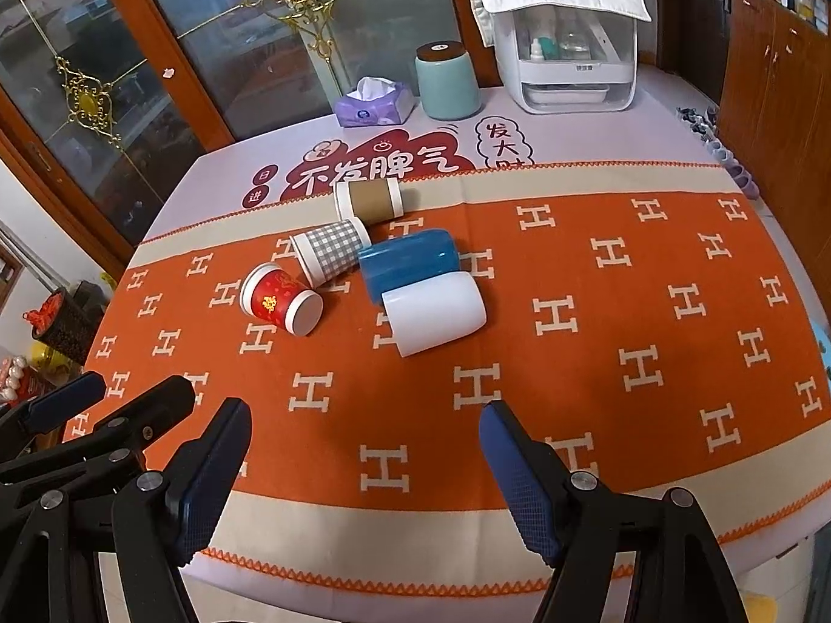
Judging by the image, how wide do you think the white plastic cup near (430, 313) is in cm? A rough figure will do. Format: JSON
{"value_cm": 6}
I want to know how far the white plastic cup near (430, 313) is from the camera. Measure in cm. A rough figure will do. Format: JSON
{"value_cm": 35}
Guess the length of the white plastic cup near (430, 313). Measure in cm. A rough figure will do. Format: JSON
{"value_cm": 9}
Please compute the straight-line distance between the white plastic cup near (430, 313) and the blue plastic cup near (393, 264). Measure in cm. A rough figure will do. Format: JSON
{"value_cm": 7}
